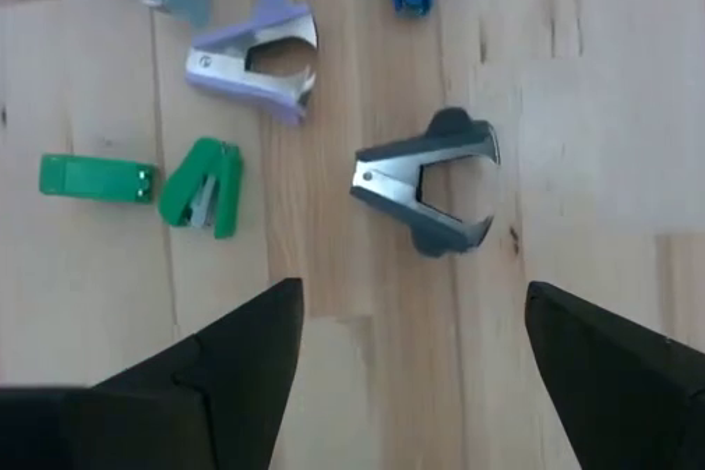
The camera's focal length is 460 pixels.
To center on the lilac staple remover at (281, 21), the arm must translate left.
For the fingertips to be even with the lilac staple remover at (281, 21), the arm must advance 3.7 inches.
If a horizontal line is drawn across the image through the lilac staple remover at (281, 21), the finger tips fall below it.
